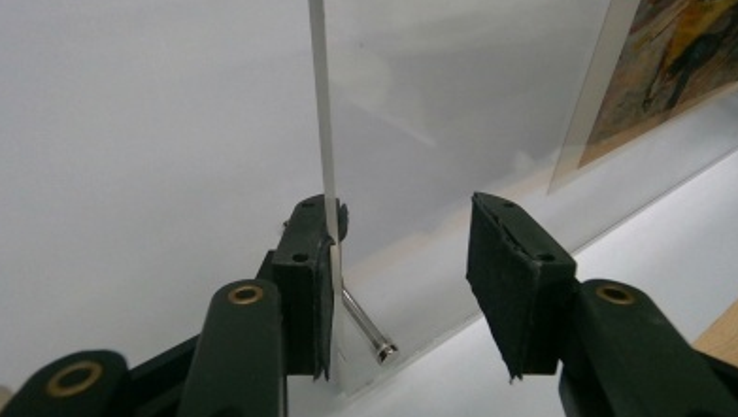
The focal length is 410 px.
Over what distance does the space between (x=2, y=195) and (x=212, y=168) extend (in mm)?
79

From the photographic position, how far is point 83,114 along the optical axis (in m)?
0.186

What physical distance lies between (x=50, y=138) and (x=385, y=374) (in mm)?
173

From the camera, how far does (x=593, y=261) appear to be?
0.604ft

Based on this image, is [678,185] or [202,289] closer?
[202,289]

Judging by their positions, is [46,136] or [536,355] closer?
[536,355]

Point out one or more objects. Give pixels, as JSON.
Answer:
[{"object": "pins", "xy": [367, 327]}]

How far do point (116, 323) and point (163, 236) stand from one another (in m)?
0.035

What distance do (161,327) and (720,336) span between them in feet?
0.720

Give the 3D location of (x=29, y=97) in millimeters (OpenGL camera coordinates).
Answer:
(-159, 52, -187)

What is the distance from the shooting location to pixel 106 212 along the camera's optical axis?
0.159 m

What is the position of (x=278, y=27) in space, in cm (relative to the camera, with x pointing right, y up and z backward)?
(-5.6, 11.2, -24.9)

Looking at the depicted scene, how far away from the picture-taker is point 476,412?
138 millimetres

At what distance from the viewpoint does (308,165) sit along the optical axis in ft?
0.621

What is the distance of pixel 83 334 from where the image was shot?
0.433 ft

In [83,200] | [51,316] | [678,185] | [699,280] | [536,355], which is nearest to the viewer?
[536,355]

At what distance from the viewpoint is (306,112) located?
0.210 meters

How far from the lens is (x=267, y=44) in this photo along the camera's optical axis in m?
0.237
